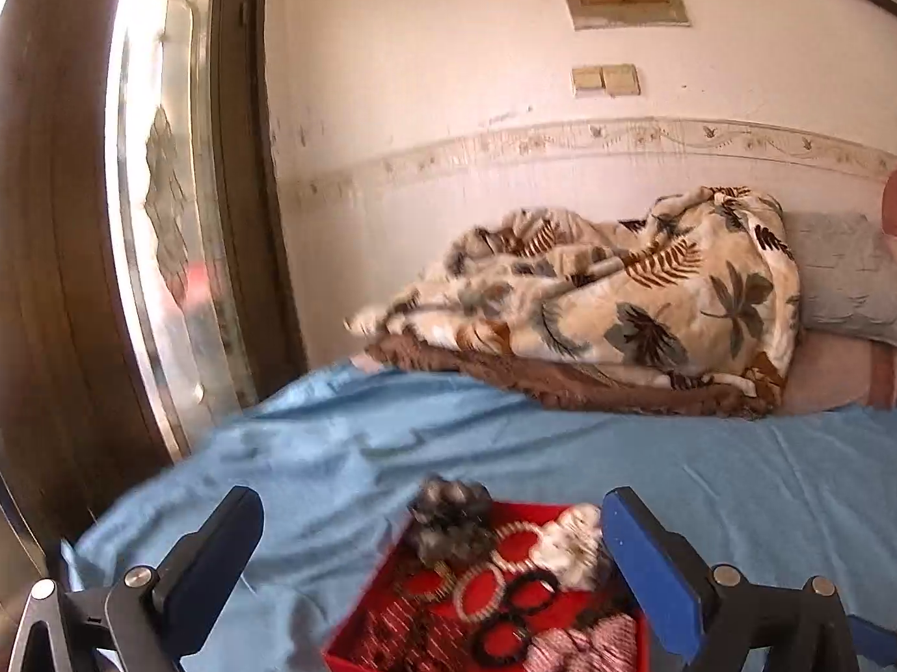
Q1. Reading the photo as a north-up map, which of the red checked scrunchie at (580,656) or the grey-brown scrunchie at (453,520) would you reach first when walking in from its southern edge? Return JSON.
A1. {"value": "the red checked scrunchie"}

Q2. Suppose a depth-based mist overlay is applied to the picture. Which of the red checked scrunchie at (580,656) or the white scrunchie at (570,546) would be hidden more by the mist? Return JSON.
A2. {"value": "the white scrunchie"}

